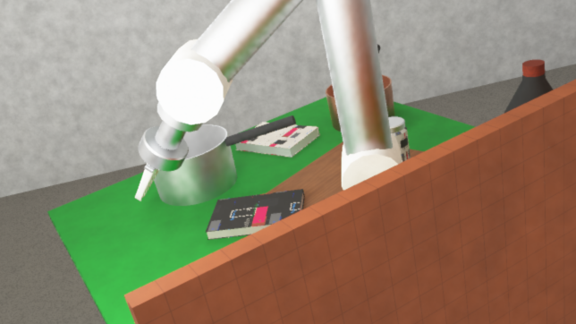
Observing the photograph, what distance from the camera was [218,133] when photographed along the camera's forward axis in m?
1.53

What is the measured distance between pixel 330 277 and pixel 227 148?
0.96m

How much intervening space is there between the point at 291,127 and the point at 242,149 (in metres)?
0.14

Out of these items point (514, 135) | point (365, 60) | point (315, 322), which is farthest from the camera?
point (365, 60)

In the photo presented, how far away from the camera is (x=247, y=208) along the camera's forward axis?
1.32 metres

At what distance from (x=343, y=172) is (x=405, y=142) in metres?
0.41

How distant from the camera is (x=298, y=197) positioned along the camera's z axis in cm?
132.4

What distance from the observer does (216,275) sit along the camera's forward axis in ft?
1.53

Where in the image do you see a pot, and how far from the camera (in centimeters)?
[208,166], 140.8 centimeters

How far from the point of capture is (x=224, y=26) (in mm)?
871

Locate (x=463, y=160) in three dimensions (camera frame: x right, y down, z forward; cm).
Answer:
(15.6, -0.1, 56.5)

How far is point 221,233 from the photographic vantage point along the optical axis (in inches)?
49.98

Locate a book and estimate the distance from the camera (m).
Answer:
[281, 140], 1.599 m

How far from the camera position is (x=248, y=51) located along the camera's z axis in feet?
2.91

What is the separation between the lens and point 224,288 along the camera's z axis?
47.3 cm

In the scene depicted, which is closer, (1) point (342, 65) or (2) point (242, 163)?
(1) point (342, 65)

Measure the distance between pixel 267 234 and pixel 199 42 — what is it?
473mm

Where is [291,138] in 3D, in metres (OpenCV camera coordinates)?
(0.008, -0.060, 1.602)

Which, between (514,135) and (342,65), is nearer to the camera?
(514,135)
